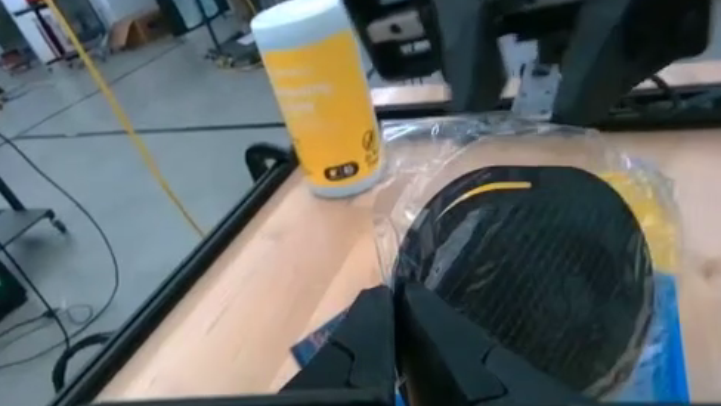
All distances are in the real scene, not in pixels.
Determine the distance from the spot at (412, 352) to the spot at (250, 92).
approx. 421.2 cm
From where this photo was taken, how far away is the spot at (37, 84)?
approx. 614.5 cm
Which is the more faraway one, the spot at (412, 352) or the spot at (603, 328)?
the spot at (603, 328)
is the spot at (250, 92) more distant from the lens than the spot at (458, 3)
yes
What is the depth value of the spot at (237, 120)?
approx. 357.8 cm
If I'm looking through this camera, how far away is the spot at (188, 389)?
approx. 39.8 cm
